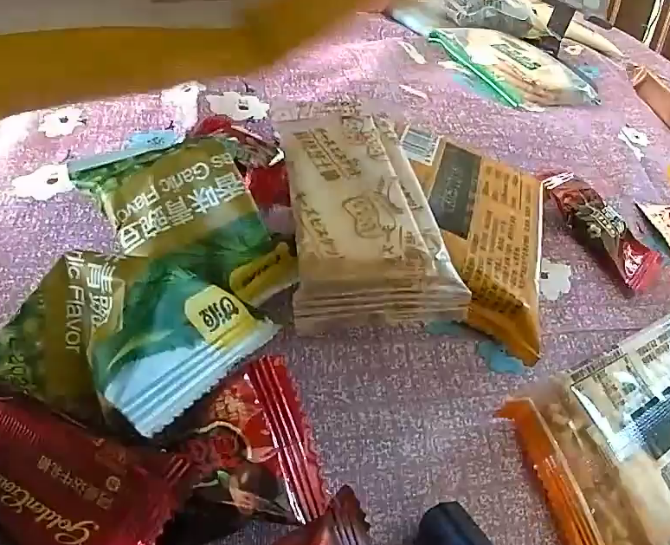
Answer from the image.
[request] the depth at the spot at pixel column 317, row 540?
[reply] I'd estimate 8 centimetres.
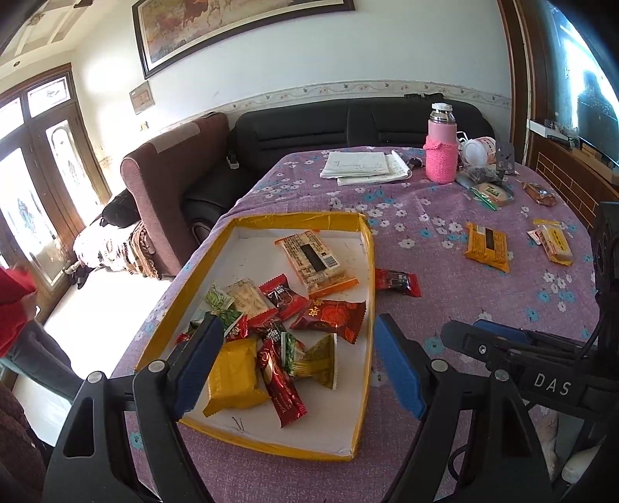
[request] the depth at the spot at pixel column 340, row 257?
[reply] I'd estimate 33 centimetres.
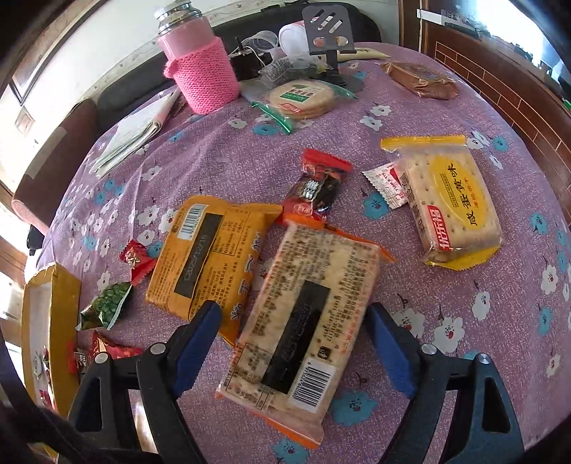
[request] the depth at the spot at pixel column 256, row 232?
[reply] I'd estimate 14 centimetres.
